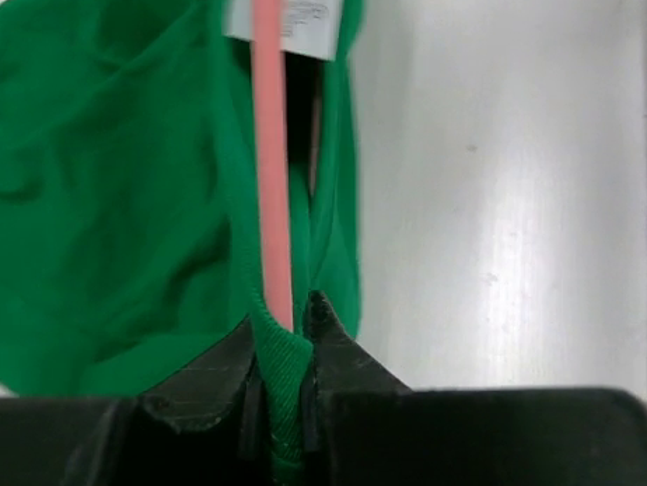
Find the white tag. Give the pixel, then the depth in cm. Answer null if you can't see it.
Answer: x=308, y=7, 16.7 cm
